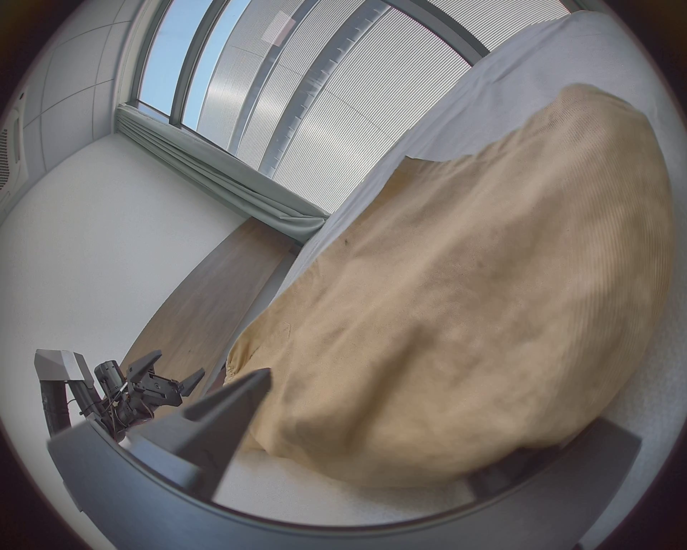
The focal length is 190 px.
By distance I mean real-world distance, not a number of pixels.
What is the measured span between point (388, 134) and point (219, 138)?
1.184m

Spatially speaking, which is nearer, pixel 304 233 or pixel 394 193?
pixel 394 193

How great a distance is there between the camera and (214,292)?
34.58 inches

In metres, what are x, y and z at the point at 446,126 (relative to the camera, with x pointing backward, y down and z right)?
(-0.229, -0.243, 0.170)

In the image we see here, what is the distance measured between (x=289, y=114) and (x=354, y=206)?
89.5 cm

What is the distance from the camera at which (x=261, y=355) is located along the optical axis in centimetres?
25.5

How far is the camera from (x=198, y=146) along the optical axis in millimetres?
910

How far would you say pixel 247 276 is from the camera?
1037mm

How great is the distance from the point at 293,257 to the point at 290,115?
3.040ft

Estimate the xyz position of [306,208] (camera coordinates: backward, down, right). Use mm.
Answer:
(-1175, -443, -236)

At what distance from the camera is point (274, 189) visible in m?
1.101

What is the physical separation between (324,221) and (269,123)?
0.740m

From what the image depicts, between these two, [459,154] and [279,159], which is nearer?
[459,154]

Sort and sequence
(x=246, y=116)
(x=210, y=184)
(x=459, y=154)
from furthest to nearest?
(x=210, y=184), (x=246, y=116), (x=459, y=154)

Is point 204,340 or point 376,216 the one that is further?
point 204,340

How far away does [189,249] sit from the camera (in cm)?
91.9

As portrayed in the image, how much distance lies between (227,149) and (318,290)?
58.50 inches

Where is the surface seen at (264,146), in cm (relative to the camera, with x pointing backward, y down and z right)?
(-101.8, -84.3, -51.2)

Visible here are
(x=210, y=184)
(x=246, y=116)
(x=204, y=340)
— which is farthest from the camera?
(x=210, y=184)

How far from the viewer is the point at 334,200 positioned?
3.882 ft

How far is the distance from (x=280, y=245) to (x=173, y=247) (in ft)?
2.317

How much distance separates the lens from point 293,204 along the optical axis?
1.163 meters

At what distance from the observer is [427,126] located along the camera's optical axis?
0.380 metres
